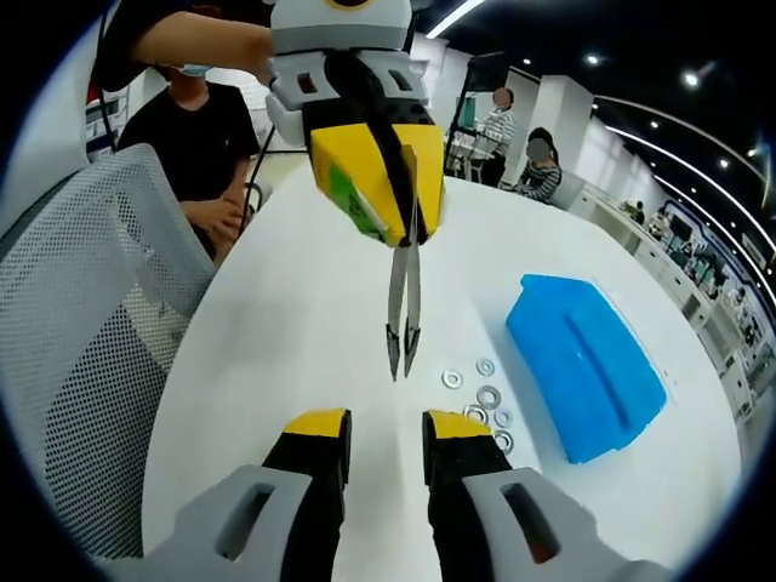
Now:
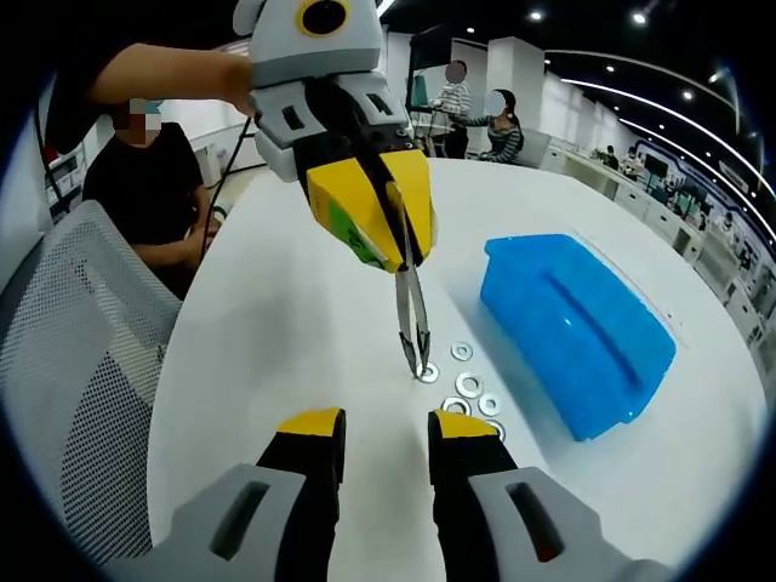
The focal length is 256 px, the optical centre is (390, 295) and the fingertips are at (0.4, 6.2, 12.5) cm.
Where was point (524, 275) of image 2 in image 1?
[547, 312]
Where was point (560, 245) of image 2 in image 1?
[582, 290]
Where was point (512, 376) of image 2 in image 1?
[525, 397]
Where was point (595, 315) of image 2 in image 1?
[600, 357]
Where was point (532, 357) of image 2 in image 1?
[544, 383]
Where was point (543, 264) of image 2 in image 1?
[564, 305]
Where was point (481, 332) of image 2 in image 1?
[504, 354]
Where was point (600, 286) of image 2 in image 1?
[610, 333]
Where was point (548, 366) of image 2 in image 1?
[556, 393]
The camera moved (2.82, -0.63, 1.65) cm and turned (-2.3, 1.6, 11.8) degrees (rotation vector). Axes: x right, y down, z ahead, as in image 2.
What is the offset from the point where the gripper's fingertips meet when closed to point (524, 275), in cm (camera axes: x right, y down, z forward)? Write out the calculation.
Match in image 1: (547, 312)
Lens distortion: too large to triangulate
Depth ≈ 15.5 cm
Right of the camera ≈ 9.0 cm
Down from the camera ≈ -1.3 cm
From the fingertips = (right, down, depth) - fingertips = (9.0, -1.3, 15.5) - (0.4, 6.2, 12.5) = (8.6, -7.5, 3.0) cm
If I closed now, would that point be between the fingertips? no
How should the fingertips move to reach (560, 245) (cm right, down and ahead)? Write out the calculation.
Match in image 1: (582, 290)
Lens distortion: too large to triangulate
Depth ≈ 21.5 cm
Right of the camera ≈ 17.2 cm
Down from the camera ≈ -5.0 cm
From the fingertips = (right, down, depth) - fingertips = (17.2, -5.0, 21.5) - (0.4, 6.2, 12.5) = (16.8, -11.2, 9.0) cm
If I closed now, would that point be between the fingertips? no
